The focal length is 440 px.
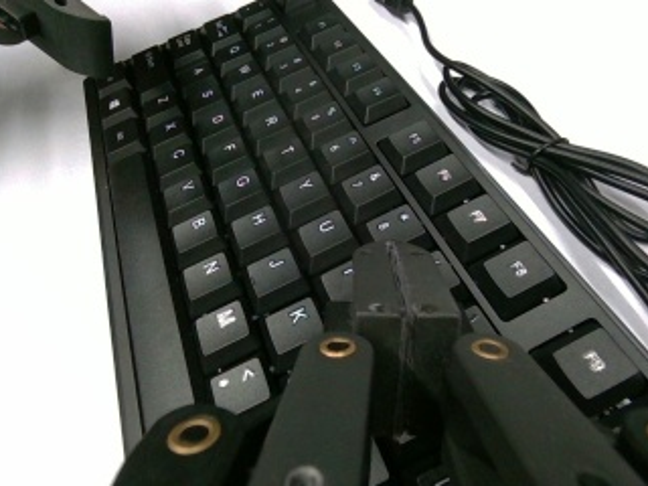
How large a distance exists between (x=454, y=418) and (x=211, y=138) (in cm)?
13.9

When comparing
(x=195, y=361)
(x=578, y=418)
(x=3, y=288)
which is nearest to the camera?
(x=578, y=418)

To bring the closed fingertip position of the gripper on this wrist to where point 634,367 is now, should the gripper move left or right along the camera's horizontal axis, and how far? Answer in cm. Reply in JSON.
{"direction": "right", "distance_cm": 5.5}

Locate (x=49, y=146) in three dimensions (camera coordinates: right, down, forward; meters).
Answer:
(-0.135, -0.047, 0.221)

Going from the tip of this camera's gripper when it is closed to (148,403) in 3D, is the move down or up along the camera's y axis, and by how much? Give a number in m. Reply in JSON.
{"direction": "down", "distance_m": 0.035}

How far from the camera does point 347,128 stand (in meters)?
0.16

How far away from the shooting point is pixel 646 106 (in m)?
0.16

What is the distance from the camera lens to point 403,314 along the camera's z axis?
0.07 meters

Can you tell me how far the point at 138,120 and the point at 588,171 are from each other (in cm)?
17.7

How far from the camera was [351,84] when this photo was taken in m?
0.17

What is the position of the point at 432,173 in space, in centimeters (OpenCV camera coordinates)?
(3.4, -2.2, 13.6)

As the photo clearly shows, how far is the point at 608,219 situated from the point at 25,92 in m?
0.29

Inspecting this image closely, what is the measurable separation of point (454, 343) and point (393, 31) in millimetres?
193

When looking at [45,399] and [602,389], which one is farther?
[45,399]

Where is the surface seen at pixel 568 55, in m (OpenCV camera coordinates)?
(0.106, -0.081, 0.185)

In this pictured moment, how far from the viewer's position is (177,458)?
0.171 feet

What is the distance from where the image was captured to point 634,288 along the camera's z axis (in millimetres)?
119

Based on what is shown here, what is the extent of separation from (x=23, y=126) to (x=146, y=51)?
0.08 m

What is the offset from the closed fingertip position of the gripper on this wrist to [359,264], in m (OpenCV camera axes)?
(-0.006, -0.004, -0.019)

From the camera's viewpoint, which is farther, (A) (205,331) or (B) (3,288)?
(B) (3,288)

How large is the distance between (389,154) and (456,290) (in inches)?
2.18

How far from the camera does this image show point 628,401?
3.73 inches

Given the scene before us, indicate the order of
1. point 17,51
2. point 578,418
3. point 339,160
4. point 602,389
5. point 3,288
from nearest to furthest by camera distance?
point 578,418 < point 602,389 < point 339,160 < point 3,288 < point 17,51

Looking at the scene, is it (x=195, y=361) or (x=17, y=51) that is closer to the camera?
(x=195, y=361)

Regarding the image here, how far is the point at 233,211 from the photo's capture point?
149 mm

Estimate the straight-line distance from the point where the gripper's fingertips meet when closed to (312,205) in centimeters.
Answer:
4.0

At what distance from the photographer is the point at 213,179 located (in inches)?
6.33
